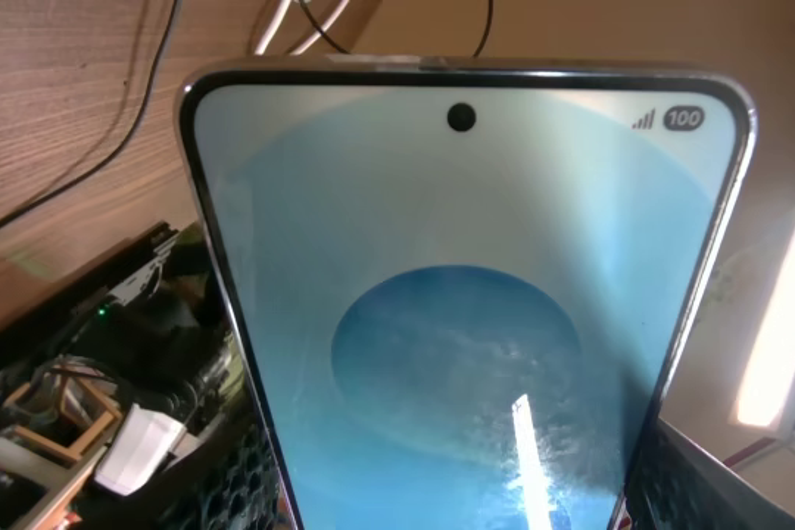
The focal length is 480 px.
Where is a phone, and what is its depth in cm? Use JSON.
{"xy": [464, 211], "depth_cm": 6.3}
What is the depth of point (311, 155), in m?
0.060
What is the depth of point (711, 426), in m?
2.776
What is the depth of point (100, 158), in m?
0.349
